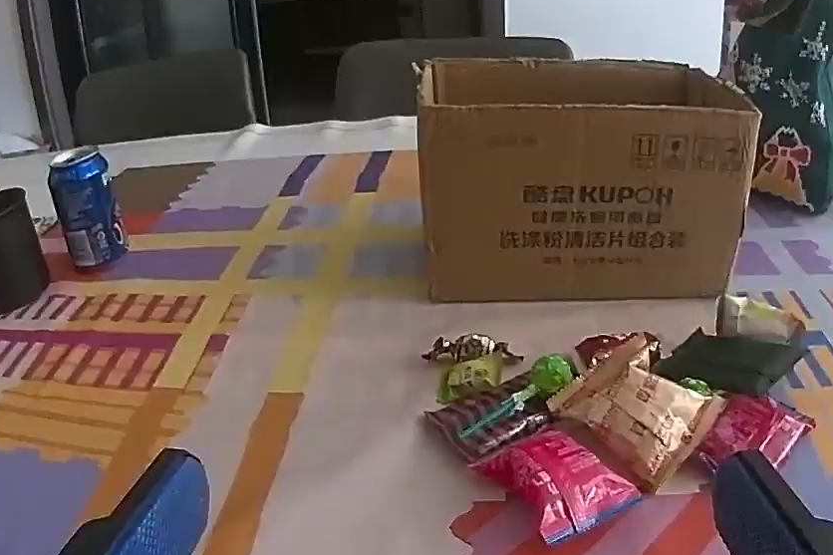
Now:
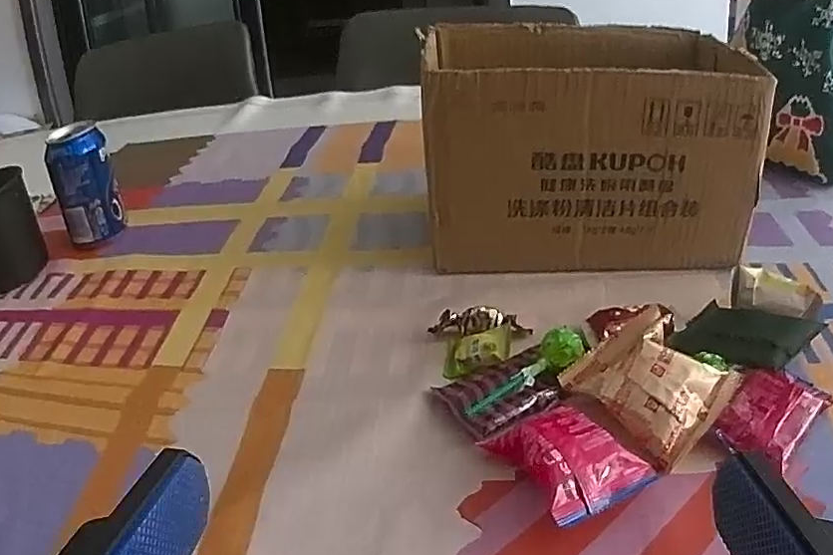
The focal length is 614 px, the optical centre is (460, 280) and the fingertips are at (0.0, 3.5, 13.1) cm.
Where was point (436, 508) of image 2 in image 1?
[430, 527]
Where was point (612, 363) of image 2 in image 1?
[599, 389]
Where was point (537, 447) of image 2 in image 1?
[527, 469]
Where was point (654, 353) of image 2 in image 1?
[639, 379]
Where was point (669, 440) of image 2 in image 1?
[654, 463]
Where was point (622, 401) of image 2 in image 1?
[608, 425]
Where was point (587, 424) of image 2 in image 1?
[575, 448]
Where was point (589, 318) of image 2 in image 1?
[578, 345]
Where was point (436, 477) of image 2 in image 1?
[430, 498]
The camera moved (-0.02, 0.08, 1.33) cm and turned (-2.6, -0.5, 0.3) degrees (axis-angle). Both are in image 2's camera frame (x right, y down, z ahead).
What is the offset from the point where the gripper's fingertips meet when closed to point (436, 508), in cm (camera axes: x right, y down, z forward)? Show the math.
Match in image 1: (430, 527)
Lens distortion: too large to triangulate
Estimated depth ≈ 27.7 cm
Right of the camera ≈ -1.1 cm
Down from the camera ≈ 10.8 cm
Offset = (right, down, depth) - fingertips = (-1.1, 10.8, 27.7) - (0.0, 3.5, 13.1) = (-1.1, 7.3, 14.6) cm
Between the fingers? no
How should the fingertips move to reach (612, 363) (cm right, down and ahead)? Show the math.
Match in image 1: (599, 389)
Lens distortion: small
Corrected for the turn = (599, 389) rotated by (2.6, 0.5, -0.3) degrees = (604, 360)
Parallax in x = 604 - 612 = -8 px, too small to triangulate
Estimated depth ≈ 31.4 cm
Right of the camera ≈ 8.0 cm
Down from the camera ≈ 4.4 cm
Offset = (right, down, depth) - fingertips = (8.0, 4.4, 31.4) - (0.0, 3.5, 13.1) = (8.0, 0.9, 18.3) cm
Between the fingers? no
